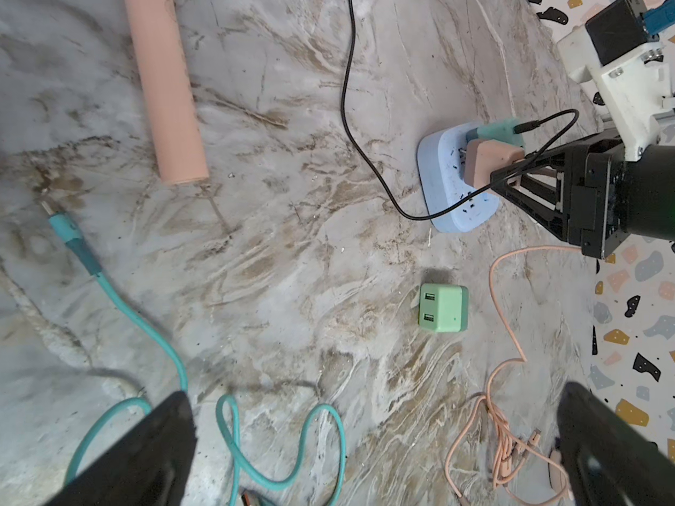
the green cube at column 442, row 300 left/right of gripper: right
